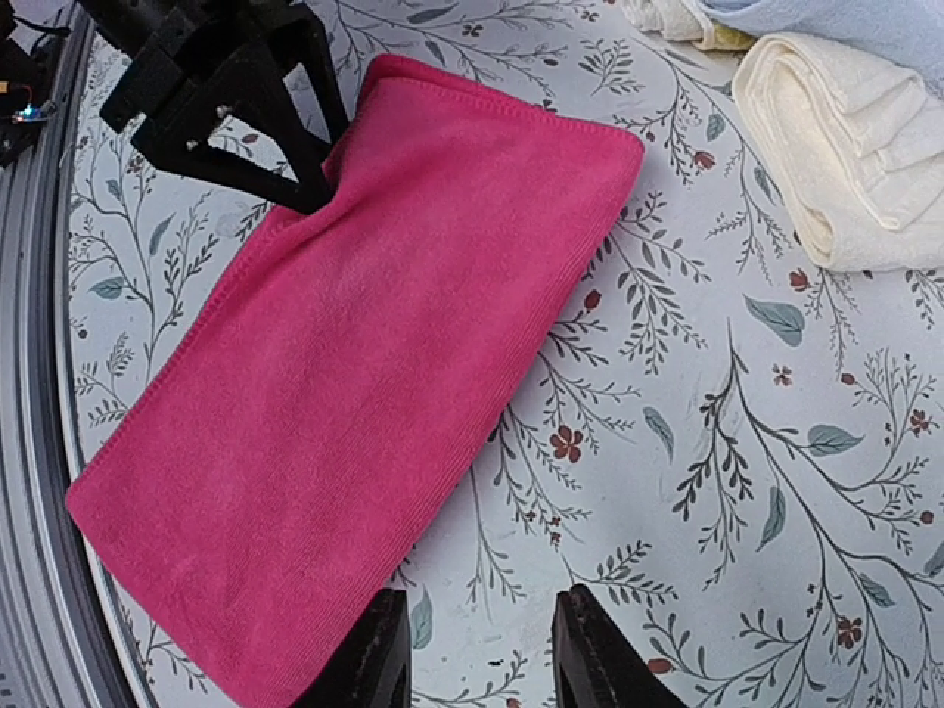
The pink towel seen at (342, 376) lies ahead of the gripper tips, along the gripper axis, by 5in.
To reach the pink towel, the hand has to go left.
